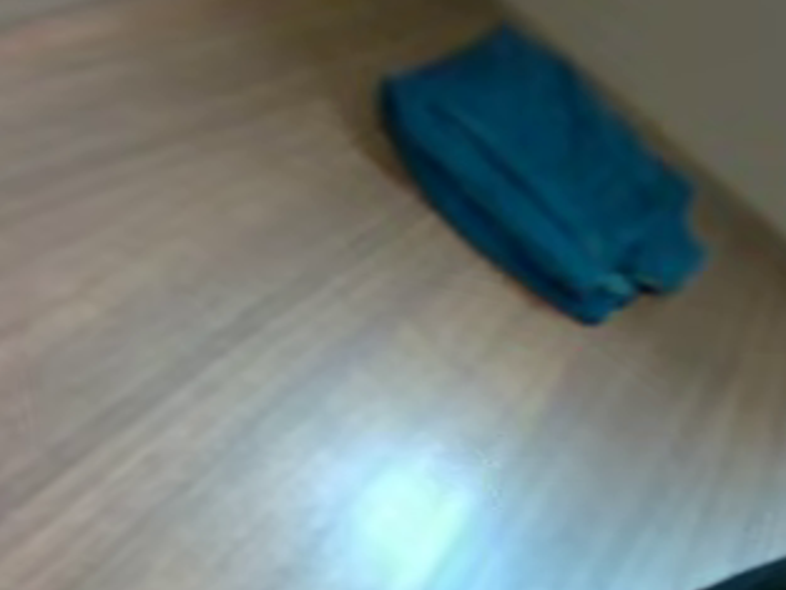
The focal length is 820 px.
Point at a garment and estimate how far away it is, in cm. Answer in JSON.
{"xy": [538, 174], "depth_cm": 59.3}
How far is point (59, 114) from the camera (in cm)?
45.3
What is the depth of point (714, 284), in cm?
70.7
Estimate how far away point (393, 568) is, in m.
0.395
